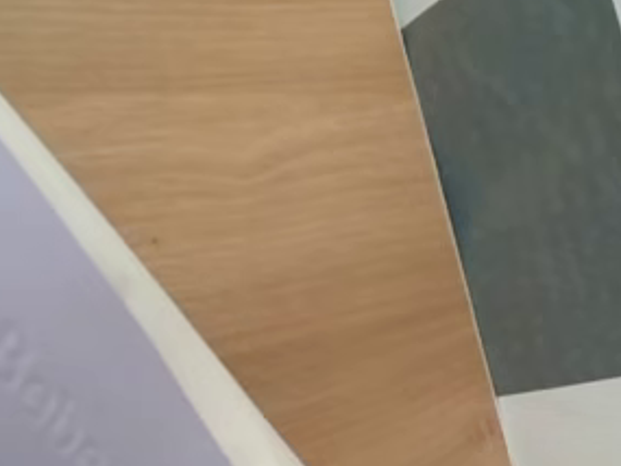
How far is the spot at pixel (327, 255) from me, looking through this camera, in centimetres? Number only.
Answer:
29.9
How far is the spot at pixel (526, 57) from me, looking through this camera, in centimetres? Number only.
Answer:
30.8
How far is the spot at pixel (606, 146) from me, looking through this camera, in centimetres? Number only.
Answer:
28.7
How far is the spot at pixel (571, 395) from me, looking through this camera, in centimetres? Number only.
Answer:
30.3
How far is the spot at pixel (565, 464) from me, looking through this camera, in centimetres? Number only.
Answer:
30.7
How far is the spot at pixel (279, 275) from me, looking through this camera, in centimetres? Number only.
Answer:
28.6
